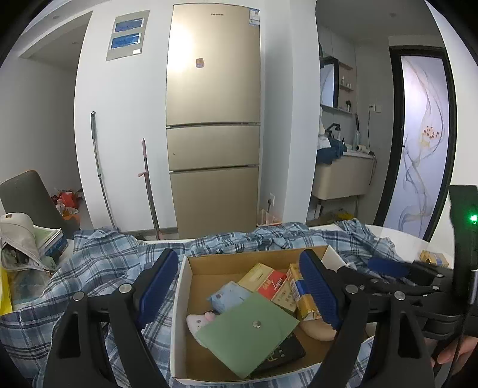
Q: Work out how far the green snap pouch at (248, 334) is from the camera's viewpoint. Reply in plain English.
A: The depth at the green snap pouch at (248, 334) is 0.154 metres.
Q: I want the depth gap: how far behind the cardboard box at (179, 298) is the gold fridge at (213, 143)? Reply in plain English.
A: The difference in camera distance, the gold fridge at (213, 143) minus the cardboard box at (179, 298), is 0.773 metres.
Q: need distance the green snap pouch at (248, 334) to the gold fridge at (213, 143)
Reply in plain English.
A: The direct distance between the green snap pouch at (248, 334) and the gold fridge at (213, 143) works out to 0.936 metres.
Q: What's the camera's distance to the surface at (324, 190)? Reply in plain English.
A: Seen from the camera, the surface at (324, 190) lies at a depth of 1.408 metres.
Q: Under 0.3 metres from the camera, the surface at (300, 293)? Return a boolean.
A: True
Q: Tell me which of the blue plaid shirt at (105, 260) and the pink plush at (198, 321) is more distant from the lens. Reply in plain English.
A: Between the blue plaid shirt at (105, 260) and the pink plush at (198, 321), the one lying at greater depth is the blue plaid shirt.
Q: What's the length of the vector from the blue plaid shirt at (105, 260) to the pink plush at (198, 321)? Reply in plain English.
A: Straight-line distance, the blue plaid shirt at (105, 260) to the pink plush at (198, 321): 0.206 metres.
